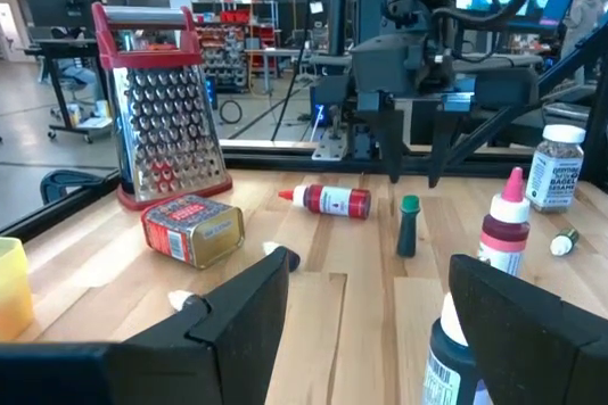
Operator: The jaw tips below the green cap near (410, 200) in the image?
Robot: yes
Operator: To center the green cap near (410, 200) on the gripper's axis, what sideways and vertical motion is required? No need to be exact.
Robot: 62 mm to the right / 67 mm down
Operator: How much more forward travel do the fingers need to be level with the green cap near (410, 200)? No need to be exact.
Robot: 248 mm
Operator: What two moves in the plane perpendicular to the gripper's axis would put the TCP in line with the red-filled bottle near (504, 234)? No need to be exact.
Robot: 118 mm to the right / 63 mm down
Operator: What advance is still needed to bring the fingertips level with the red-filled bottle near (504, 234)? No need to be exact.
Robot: 160 mm
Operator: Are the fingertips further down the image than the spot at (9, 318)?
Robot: no
